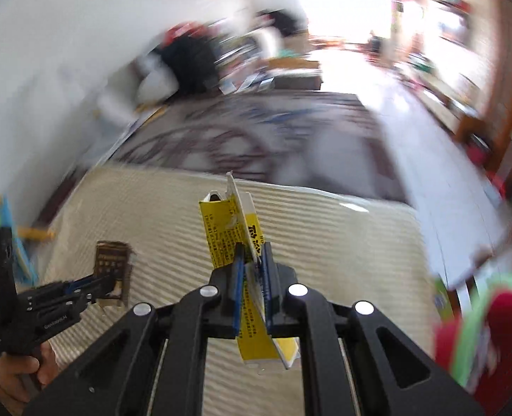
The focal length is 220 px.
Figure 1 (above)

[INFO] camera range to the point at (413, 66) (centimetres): 216.4
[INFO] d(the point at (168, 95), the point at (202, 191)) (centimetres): 58.4
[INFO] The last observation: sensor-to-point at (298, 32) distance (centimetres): 238.8
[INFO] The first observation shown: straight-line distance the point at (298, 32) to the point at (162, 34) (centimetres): 256.0
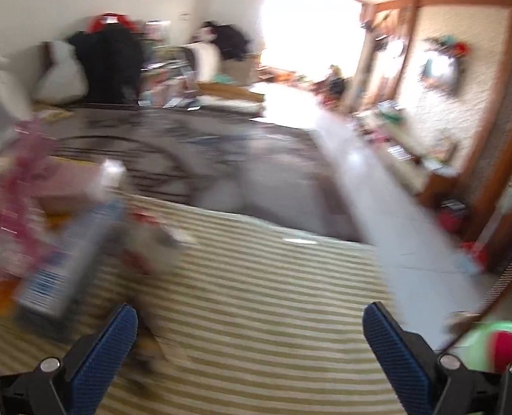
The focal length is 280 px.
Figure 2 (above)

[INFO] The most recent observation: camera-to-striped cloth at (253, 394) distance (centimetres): 17.0
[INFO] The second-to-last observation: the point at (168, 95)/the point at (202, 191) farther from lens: point at (168, 95)
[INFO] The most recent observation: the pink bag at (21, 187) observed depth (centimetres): 18.5
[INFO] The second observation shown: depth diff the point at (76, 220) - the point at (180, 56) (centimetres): -151.4
